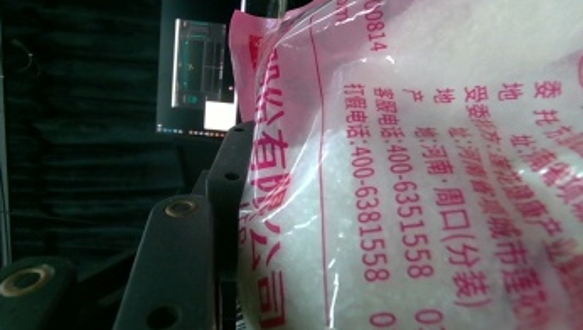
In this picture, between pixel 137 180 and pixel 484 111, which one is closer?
pixel 484 111

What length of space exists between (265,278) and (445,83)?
0.238 ft

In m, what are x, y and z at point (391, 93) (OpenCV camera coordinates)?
(0.027, -0.020, 0.099)

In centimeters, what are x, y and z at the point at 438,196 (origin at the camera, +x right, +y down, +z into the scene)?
(3.0, 0.6, 7.5)

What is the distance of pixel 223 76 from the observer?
1.723 m

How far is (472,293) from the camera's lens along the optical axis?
6.4cm

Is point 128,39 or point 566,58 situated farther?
point 128,39

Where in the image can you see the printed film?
(462, 169)

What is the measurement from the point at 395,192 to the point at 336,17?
68 millimetres

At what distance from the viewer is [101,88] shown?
6.395 ft

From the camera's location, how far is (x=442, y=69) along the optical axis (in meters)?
0.103

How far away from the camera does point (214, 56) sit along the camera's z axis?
5.588ft

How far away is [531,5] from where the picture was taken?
0.092 m

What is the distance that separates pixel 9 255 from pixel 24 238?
0.138 meters

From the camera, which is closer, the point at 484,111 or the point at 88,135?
the point at 484,111

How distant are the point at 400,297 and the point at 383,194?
0.80 inches

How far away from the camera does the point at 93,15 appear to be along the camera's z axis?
6.155 ft

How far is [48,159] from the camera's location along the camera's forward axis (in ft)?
6.651
